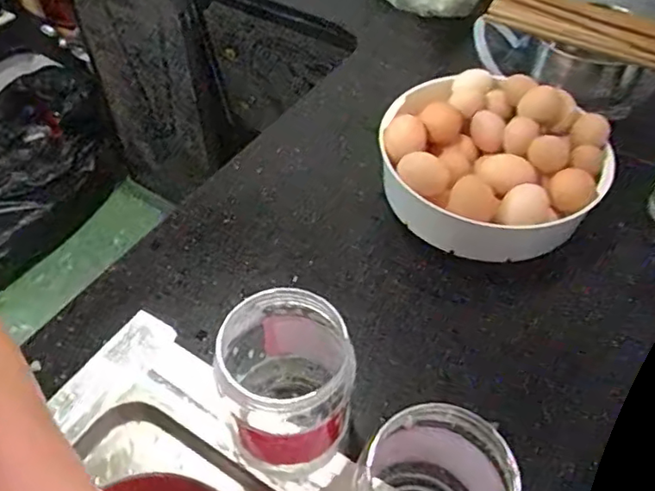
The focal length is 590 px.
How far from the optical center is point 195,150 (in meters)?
1.356

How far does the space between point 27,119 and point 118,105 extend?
0.457 meters

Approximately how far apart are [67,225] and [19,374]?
1.417 m

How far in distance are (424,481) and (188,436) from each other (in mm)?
189

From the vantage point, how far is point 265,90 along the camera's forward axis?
111.0 centimetres

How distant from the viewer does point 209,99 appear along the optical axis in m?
1.223

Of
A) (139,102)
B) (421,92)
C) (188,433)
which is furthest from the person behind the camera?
(139,102)

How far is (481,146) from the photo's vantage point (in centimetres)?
60.0

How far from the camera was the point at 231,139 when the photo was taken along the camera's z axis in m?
1.279

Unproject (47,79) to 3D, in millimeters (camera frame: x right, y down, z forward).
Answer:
(-773, -459, 1638)

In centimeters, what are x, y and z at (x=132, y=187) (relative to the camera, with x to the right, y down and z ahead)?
(-53.5, -15.9, 162.2)

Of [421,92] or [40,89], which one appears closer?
[421,92]

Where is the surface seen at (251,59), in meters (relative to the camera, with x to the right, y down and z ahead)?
(-0.137, -0.336, 1.067)

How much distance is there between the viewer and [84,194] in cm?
163.6

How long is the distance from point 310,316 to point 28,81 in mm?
1545

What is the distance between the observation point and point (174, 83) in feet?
4.066

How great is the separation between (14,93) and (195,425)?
4.955 feet

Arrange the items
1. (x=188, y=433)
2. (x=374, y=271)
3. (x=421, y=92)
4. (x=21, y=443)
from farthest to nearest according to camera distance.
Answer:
(x=421, y=92), (x=374, y=271), (x=188, y=433), (x=21, y=443)

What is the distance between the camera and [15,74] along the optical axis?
166.0cm

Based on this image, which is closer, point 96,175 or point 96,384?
point 96,384

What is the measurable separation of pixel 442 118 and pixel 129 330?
14.17 inches

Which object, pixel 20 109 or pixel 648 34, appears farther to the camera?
pixel 20 109

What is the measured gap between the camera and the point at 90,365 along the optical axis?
0.501 m
